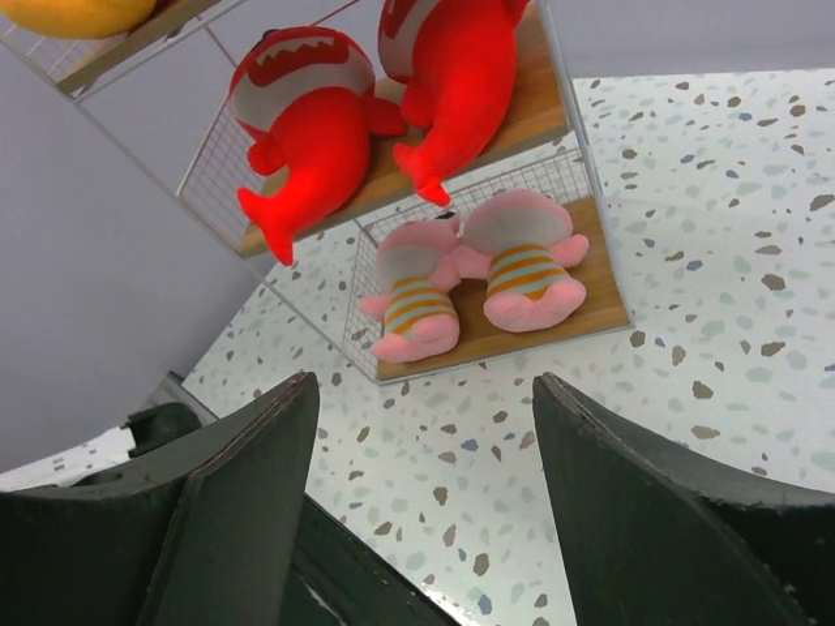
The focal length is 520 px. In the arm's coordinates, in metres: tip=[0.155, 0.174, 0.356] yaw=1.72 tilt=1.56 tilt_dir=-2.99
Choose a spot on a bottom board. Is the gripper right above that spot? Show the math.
Bottom board: pixel (594, 294)
Spot straight below the gripper: (633, 597)
Offset right in the image ≈ 0.032 m (as if seen from straight overhead; perspective puts the point's pixel left of the landing spot)
Offset up in the image ≈ 0.279 m
Image right, in the arm's axes = (cos(yaw), sin(yaw)) = (cos(1.72), sin(1.72)) = (-0.149, 0.989)
Image up, in the arm's axes = (-sin(yaw), cos(yaw)) = (-0.989, -0.149)
Move = offset right × image right + offset up × image up = 0.032 × (-0.149, 0.989) + 0.279 × (-0.989, -0.149) = (-0.281, -0.010) m
Goal = tip + move = (0.155, 0.174) + (-0.281, -0.010) = (-0.126, 0.164) m
Distance to move = √((-0.281)² + (-0.010)²) = 0.281 m
Lined up (within 0.02 m)? 0.281 ≥ 0.02, so no
